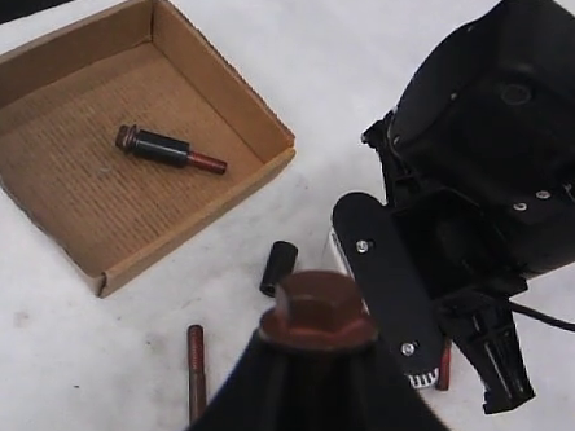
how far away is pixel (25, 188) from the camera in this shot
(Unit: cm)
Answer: roughly 40 cm
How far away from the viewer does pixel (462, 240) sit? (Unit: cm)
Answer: roughly 28 cm
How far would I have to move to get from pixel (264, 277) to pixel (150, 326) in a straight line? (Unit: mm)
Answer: roughly 76 mm
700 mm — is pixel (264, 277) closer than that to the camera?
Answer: yes
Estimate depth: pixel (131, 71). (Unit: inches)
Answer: roughly 18 in
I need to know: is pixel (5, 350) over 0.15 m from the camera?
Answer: yes
